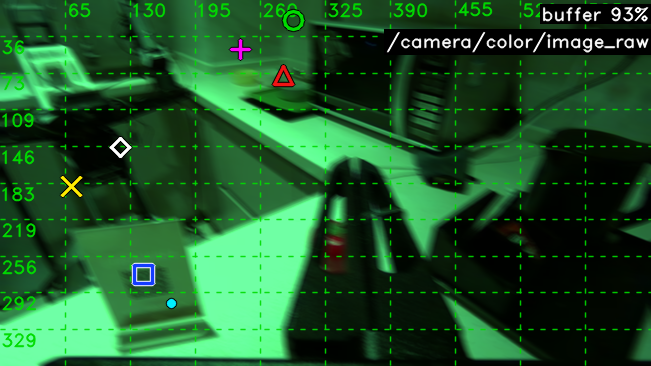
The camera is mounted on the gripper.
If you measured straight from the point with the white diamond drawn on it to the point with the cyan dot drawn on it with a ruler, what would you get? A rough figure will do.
1.0 m

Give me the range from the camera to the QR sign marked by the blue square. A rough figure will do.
It's about 0.4 m away.

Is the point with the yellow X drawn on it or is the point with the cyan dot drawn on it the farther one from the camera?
Looks like the point with the yellow X drawn on it.

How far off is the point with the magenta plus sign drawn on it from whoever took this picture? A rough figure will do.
It's 1.6 m away.

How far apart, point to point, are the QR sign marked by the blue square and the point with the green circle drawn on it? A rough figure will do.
That's roughly 1.5 m.

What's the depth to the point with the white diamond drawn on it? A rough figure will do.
1.2 m or so.

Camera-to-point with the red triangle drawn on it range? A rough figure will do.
Estimated at 1.4 m.

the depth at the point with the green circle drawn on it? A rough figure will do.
It's 1.6 m away.

